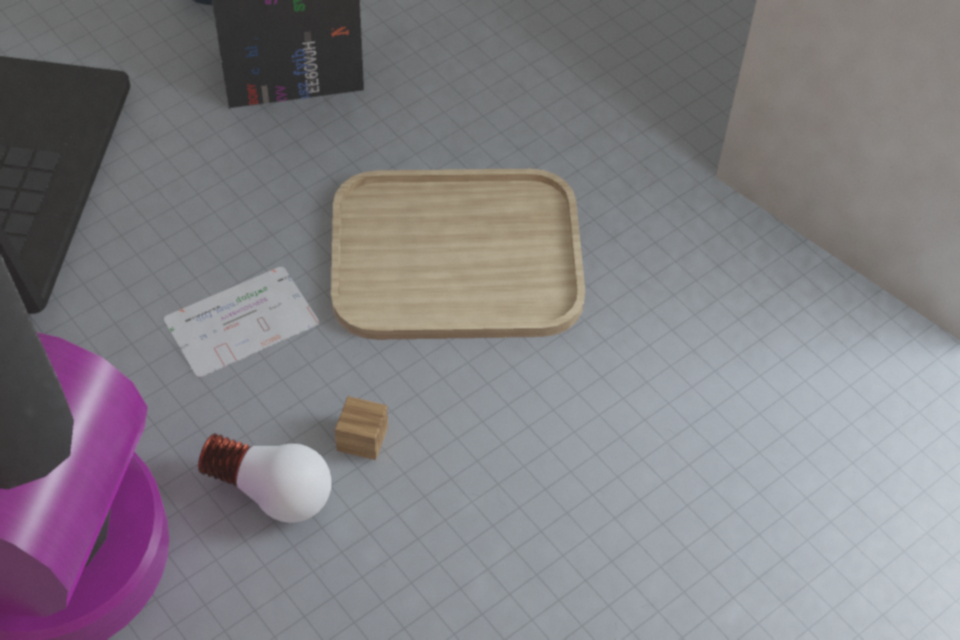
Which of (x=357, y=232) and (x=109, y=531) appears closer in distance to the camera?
(x=109, y=531)

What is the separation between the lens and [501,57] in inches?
44.46

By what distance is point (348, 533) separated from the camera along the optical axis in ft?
2.937

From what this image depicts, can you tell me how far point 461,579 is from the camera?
88.0 cm

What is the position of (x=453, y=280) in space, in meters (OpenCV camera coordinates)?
(-0.017, -0.026, 1.003)

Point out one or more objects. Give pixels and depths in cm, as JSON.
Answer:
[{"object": "block", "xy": [361, 428], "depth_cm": 90.8}, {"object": "card", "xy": [240, 321], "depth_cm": 98.1}]

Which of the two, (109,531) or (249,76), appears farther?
(249,76)

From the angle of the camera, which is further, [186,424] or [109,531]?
[186,424]

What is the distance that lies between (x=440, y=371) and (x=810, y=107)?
28.5 centimetres

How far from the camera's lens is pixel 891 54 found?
2.897ft

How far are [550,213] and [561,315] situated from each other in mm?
86

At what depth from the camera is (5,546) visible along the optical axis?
743 mm

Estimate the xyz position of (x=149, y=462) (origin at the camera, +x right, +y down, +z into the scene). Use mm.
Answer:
(-199, 86, 919)

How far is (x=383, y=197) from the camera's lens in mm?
1043

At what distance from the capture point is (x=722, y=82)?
1.121 meters

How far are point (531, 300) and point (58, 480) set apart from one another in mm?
348

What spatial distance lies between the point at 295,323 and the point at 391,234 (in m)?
0.094

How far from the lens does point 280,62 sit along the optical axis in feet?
3.494
